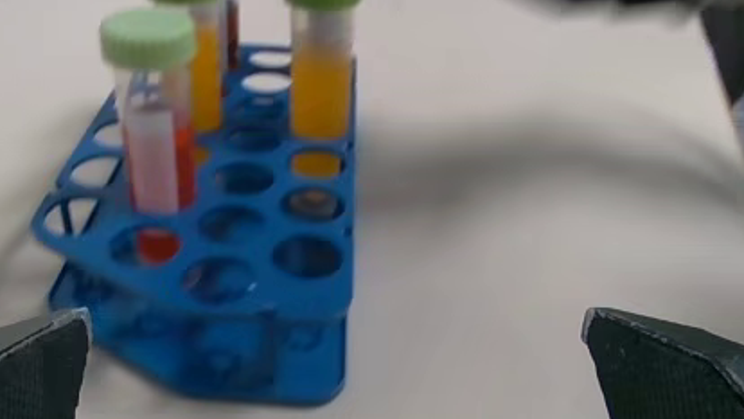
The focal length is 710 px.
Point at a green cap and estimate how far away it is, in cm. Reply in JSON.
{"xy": [155, 40], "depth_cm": 24.2}
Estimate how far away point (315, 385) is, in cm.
26.7
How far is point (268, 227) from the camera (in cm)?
27.9
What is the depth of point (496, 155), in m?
0.414
